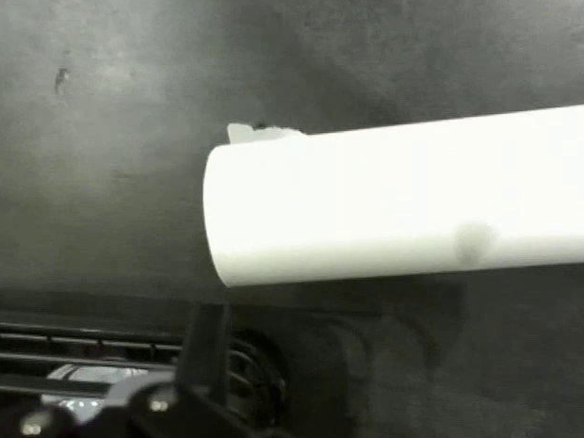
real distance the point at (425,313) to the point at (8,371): 204 millimetres
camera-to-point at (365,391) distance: 367 millimetres
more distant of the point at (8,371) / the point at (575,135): the point at (8,371)
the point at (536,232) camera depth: 267 millimetres
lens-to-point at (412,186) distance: 272 millimetres
